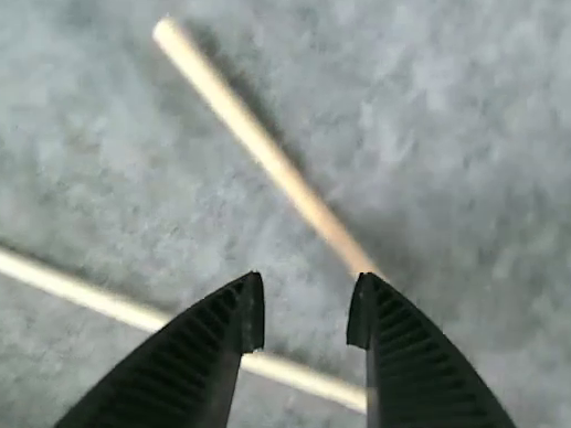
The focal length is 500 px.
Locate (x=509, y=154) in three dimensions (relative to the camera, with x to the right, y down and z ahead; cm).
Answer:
(5.9, -1.6, 13.3)

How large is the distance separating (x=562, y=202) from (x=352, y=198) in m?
0.06

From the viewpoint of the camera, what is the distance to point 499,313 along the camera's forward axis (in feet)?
0.52

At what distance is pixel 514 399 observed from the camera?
17.8 cm

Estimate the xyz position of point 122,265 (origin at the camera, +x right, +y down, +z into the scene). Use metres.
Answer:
(-0.052, 0.016, 0.159)

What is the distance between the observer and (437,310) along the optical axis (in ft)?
0.52

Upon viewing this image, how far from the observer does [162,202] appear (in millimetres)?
147

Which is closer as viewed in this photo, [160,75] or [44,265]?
[160,75]

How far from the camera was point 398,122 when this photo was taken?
0.13 metres

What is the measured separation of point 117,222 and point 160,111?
3.9 cm

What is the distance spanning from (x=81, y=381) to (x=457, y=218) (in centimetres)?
14.4

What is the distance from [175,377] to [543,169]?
0.11 metres

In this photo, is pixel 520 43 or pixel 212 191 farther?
pixel 212 191

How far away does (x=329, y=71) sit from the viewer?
12.6cm

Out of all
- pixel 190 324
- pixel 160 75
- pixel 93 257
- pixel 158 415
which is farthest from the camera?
pixel 93 257

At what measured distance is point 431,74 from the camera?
125mm

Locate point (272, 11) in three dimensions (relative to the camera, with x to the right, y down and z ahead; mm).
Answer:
(-3, -49, 120)

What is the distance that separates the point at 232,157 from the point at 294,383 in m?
0.09

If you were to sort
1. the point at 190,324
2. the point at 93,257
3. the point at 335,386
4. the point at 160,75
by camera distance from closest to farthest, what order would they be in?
the point at 190,324 → the point at 160,75 → the point at 93,257 → the point at 335,386

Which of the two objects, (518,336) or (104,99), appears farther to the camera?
(518,336)

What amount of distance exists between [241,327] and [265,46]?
68mm

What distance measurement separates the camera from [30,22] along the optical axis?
0.12 m

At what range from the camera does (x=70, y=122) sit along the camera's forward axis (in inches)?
5.37
